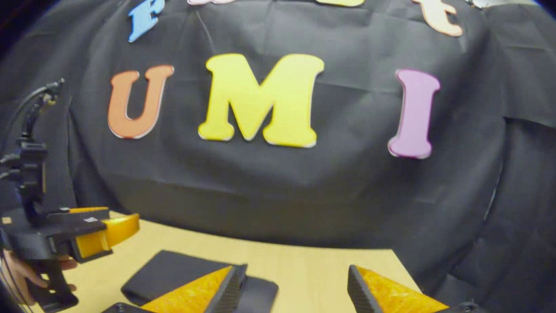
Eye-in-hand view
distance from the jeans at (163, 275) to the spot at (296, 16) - 35 inches
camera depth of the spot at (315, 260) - 23 inches
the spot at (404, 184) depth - 24 inches
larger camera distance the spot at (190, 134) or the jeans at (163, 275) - the spot at (190, 134)
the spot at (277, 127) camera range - 23 inches
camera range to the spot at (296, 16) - 22 inches
